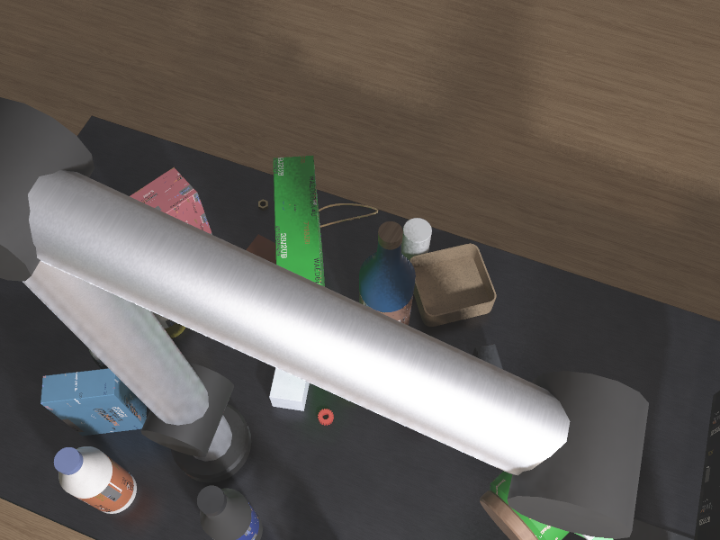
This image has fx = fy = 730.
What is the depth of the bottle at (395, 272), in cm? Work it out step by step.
Physical span ≈ 7.2 cm
Edge pixels: (360, 267), (415, 275)
Span in pixels = √((415 - 360)² + (275 - 267)²) = 56 px
Distance from the camera = focal length · physical span / span in pixels = 730 · 7.2 / 56 = 93.9 cm
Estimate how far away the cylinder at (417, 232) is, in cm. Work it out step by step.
Physical span ≈ 6.0 cm
Edge pixels: (414, 255), (419, 218)
Span in pixels = √((419 - 414)² + (255 - 218)²) = 37 px
Distance from the camera = focal length · physical span / span in pixels = 730 · 6.0 / 37 = 118.4 cm
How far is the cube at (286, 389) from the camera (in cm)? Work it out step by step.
Physical span ≈ 5.1 cm
Edge pixels: (272, 386), (306, 393)
Span in pixels = √((306 - 272)² + (393 - 386)²) = 35 px
Distance from the camera = focal length · physical span / span in pixels = 730 · 5.1 / 35 = 106.4 cm
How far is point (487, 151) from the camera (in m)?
2.311
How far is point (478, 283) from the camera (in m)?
1.177
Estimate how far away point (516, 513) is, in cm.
72.0
